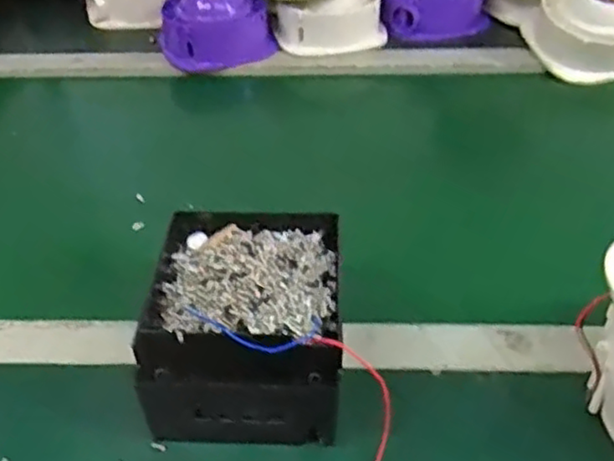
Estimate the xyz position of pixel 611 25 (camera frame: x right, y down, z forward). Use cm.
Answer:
(34.5, -23.2, 77.5)

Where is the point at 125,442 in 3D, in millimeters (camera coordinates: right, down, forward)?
(-111, 129, 403)

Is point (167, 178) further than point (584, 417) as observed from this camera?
Yes

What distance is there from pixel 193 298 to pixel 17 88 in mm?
579

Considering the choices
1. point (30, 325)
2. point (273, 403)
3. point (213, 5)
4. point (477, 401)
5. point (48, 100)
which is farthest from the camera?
point (48, 100)

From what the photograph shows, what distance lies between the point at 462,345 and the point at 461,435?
7.5 cm

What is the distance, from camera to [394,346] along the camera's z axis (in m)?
0.458

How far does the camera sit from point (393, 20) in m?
0.852

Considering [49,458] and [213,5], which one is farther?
[213,5]

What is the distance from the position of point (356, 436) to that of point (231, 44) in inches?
21.87

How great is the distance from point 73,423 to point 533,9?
2.331ft

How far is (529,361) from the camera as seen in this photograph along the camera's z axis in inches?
18.07

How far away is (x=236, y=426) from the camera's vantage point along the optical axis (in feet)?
1.308

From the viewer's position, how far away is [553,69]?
807 millimetres

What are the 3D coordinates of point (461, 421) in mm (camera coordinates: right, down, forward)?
(95, 118, 417)

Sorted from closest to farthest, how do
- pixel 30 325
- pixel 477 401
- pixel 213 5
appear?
1. pixel 477 401
2. pixel 30 325
3. pixel 213 5

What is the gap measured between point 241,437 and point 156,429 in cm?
5.1

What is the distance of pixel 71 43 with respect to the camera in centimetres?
101.3

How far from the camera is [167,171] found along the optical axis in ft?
3.128

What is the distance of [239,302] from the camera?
1.332 ft

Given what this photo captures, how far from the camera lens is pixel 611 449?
407 mm

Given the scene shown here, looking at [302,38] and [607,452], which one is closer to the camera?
[607,452]

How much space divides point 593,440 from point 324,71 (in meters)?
0.523
